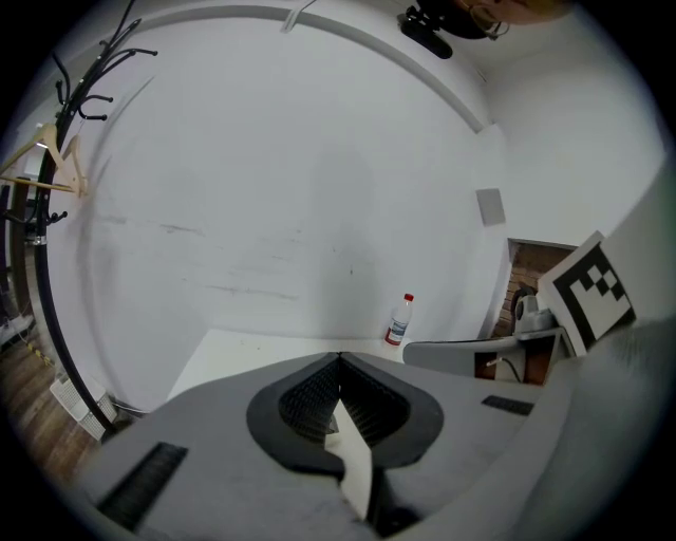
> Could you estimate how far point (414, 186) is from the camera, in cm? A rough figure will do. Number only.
59
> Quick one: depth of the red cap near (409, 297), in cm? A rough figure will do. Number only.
54
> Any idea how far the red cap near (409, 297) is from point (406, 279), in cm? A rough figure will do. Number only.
13
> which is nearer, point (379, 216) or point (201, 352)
point (201, 352)
